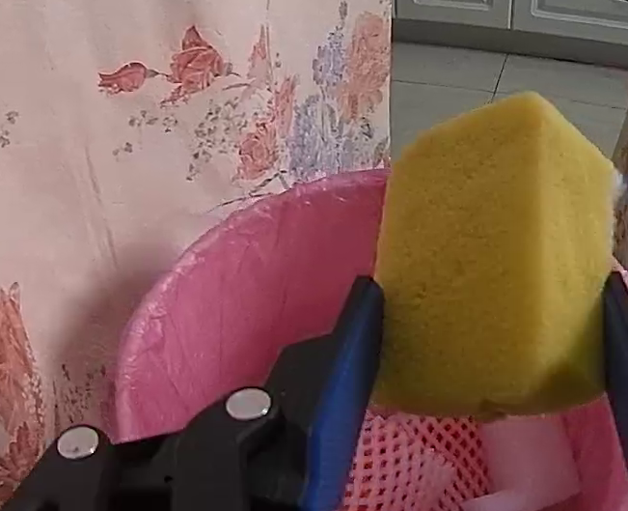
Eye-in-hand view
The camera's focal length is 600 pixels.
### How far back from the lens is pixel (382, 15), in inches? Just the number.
24.2

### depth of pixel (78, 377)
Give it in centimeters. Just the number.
31.7

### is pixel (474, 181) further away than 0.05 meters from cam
yes

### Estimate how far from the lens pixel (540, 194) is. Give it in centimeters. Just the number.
10.9

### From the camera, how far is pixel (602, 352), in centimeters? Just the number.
10.3

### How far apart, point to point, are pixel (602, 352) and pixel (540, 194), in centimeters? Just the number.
3.3

